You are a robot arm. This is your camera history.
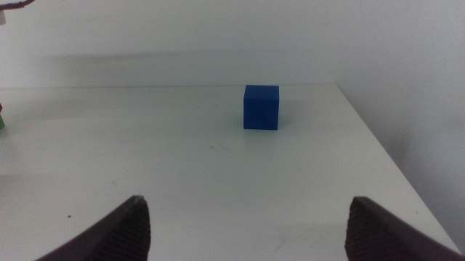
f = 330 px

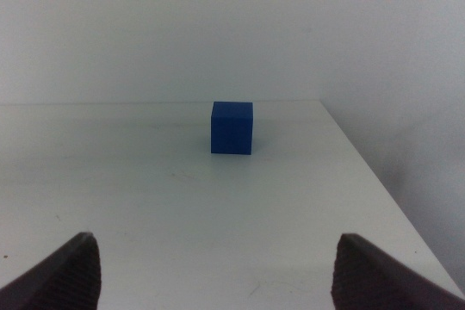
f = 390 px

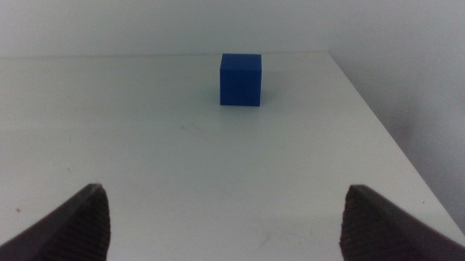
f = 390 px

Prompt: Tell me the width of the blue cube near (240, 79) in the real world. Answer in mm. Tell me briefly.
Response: Probably around 50 mm.

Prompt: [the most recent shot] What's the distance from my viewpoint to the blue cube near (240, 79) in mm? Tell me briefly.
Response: 469 mm.

